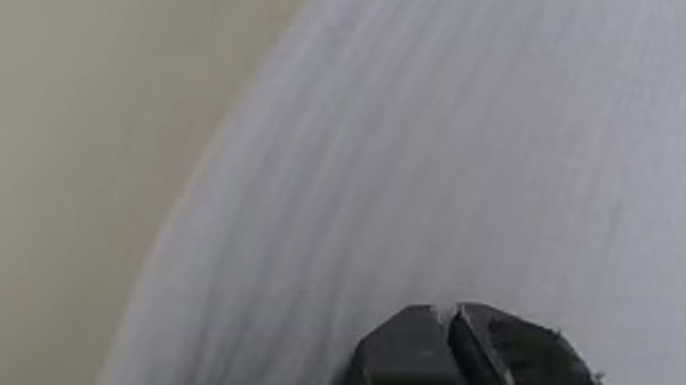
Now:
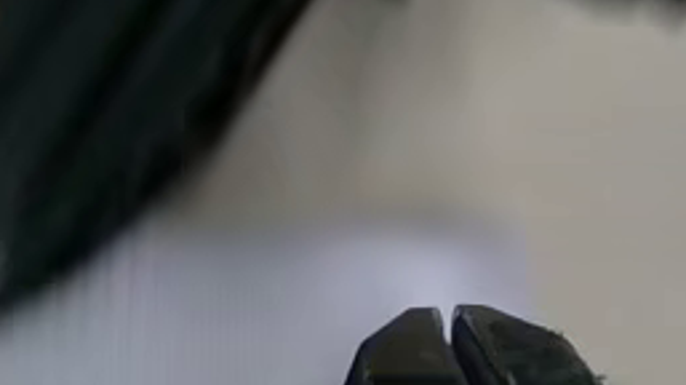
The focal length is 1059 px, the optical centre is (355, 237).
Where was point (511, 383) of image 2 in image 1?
on the gripper
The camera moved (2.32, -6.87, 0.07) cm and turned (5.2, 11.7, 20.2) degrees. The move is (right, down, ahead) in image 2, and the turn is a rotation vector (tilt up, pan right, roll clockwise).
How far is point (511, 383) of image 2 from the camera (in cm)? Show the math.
Match in image 1: it moves with the camera, so can't triangulate
Depth by eye: about 7.5 cm
